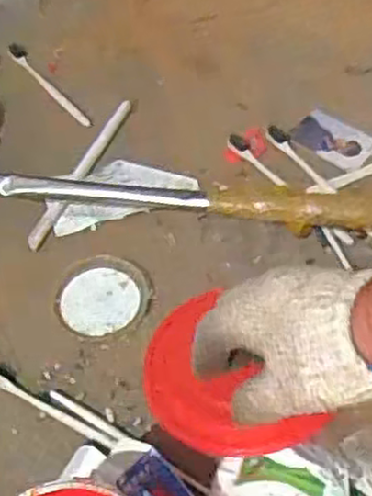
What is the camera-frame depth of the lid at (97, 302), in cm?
64.0
